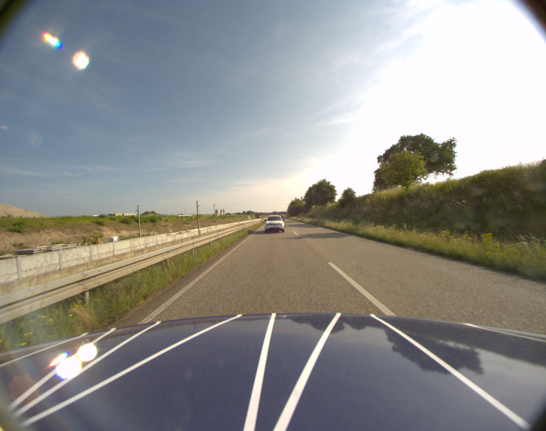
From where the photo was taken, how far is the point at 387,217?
16.7 metres

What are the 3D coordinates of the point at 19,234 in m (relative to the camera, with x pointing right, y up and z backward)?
(-46.18, -3.09, -34.72)

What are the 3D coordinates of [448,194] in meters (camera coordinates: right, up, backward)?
(11.93, 1.59, -13.13)

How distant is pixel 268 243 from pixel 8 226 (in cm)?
5429

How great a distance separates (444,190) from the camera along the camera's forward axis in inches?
543

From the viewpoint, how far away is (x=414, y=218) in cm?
1312

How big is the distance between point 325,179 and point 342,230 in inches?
1295

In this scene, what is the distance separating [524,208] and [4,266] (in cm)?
2804

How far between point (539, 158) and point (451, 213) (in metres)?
5.01

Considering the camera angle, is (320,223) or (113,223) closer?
(320,223)

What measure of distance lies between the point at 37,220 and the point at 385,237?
64.7 meters

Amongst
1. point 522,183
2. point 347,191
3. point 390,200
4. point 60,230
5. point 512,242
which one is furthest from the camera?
point 60,230

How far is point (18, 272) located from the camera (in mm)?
12836

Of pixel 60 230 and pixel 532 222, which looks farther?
pixel 60 230

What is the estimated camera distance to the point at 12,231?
34.9 meters

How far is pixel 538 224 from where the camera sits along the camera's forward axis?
23.6 ft

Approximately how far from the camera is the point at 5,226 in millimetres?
35147

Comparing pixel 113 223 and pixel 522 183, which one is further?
pixel 113 223

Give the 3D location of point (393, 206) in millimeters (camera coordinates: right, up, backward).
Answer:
(10819, 970, -17321)

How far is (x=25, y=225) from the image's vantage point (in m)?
36.0

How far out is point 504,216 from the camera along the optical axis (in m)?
8.48

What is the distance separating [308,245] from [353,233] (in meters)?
5.57

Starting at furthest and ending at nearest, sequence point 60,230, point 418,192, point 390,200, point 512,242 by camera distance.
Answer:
1. point 60,230
2. point 390,200
3. point 418,192
4. point 512,242
